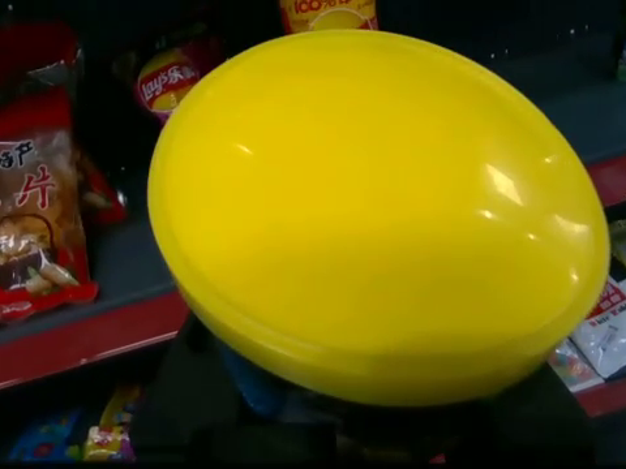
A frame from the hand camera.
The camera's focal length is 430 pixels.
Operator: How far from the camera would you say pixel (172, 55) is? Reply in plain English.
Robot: 498 mm from the camera.
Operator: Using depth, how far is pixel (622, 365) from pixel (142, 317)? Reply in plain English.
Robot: About 691 mm, straight-line.
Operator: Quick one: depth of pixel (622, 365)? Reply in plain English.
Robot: Around 644 mm.
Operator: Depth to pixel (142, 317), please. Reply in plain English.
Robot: 377 mm from the camera.
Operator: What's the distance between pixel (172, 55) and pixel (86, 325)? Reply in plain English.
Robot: I'd say 319 mm.
